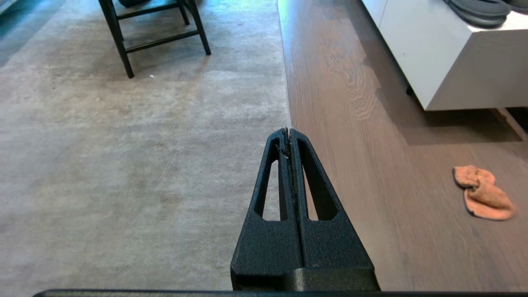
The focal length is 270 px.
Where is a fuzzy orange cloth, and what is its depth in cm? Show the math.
Position in the image: (490, 205)
Opposite edges: (465, 204), (494, 184)
Apparent size = √((494 − 465)² + (204 − 184)²) = 35 px
Real size ≈ 10.9 cm
Distance = focal length × real size ÷ apparent size = 270 × 10.9 ÷ 35 = 84.1 cm
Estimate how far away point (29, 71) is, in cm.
135.6
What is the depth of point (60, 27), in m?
1.625
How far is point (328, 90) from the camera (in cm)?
120.1
